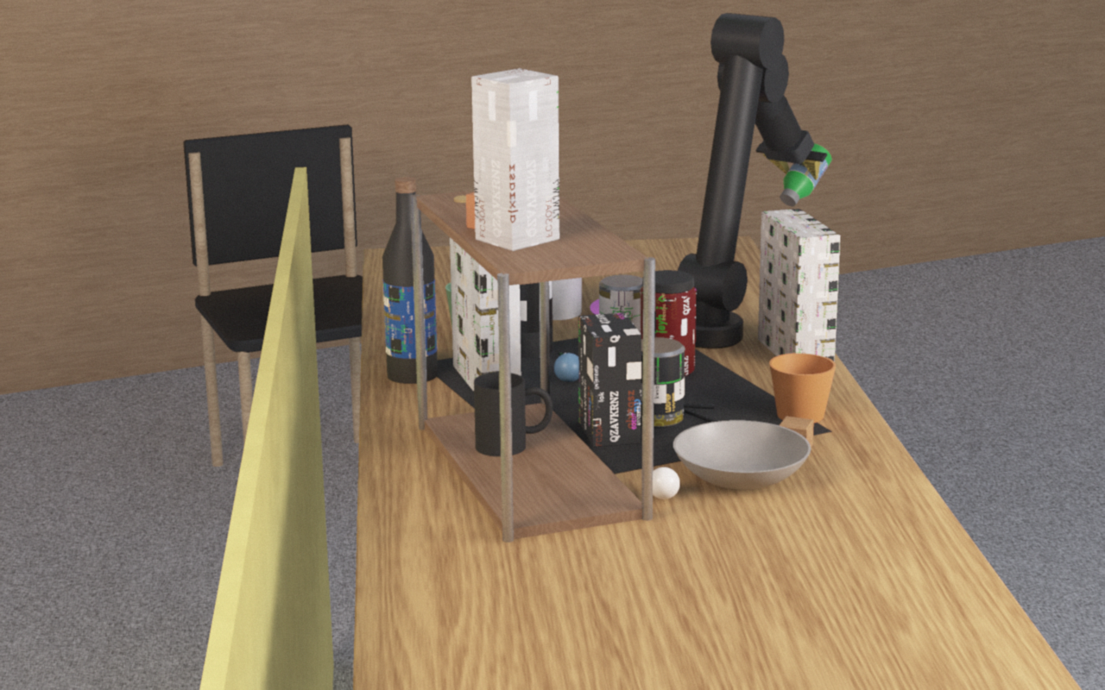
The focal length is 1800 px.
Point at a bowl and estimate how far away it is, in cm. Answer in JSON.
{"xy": [741, 453], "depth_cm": 236.7}
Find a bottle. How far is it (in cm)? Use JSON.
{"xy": [802, 179], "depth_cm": 295.8}
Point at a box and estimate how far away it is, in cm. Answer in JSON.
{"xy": [798, 284], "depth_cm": 264.2}
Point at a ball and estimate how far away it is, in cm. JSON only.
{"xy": [665, 483], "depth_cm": 223.2}
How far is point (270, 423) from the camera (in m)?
2.16
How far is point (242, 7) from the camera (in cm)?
506.5
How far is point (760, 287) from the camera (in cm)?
279.8
